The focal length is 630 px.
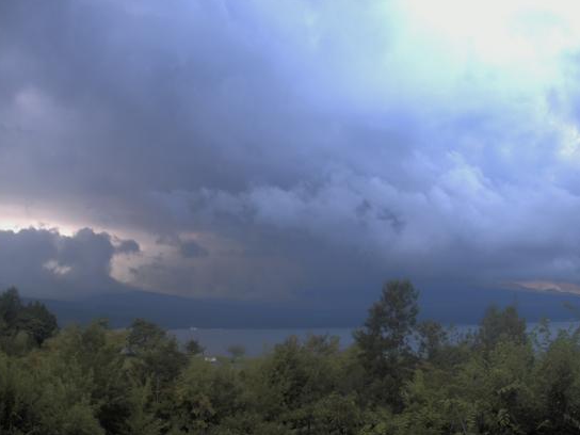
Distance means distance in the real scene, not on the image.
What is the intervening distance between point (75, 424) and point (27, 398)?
2.36ft

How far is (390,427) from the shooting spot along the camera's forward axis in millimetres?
8319

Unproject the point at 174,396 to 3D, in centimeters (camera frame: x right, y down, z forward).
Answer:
(-217, 336, 1179)

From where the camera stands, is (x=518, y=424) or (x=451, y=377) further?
(x=451, y=377)

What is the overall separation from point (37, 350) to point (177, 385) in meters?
3.91

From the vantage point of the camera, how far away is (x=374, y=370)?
15.1m

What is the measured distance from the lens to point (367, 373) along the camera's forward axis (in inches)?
584

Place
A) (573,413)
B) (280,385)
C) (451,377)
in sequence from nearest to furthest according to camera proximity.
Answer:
(573,413)
(451,377)
(280,385)

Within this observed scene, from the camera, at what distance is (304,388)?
12.2 m

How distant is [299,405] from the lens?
1188cm

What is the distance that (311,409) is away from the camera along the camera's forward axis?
10.6m

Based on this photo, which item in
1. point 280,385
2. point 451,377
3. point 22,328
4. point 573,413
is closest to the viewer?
point 573,413

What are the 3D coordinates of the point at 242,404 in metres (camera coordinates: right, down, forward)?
(-0.89, 3.53, 11.85)

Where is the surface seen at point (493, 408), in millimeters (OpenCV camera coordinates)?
(2454, 2315, 7642)

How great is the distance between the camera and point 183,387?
11855 mm

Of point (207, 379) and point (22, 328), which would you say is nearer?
point (207, 379)

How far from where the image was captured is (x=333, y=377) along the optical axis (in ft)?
42.0

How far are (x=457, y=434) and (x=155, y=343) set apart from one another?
7.82 metres

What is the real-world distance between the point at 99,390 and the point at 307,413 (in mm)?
3492

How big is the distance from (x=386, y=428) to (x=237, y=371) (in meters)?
5.41

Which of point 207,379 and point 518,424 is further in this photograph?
point 207,379

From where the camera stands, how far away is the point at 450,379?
9.96m

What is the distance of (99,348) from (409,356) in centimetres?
747
